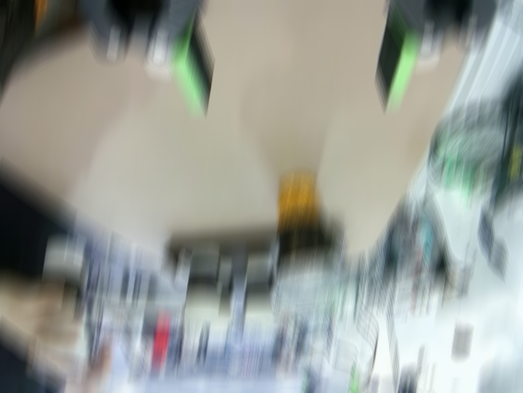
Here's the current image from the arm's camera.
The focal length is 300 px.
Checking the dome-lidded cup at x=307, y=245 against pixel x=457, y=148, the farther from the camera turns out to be pixel x=457, y=148.
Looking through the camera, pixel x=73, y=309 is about twenty-nine centimetres away.
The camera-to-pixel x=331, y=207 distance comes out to fifty centimetres.
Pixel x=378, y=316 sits two hundred thirty-four centimetres from the camera.
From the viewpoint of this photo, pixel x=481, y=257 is fifty-eight centimetres away.
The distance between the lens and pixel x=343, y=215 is fifty-three centimetres.
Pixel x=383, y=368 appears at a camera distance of two hundred twelve centimetres.
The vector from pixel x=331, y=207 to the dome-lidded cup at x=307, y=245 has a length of fifteen centimetres.
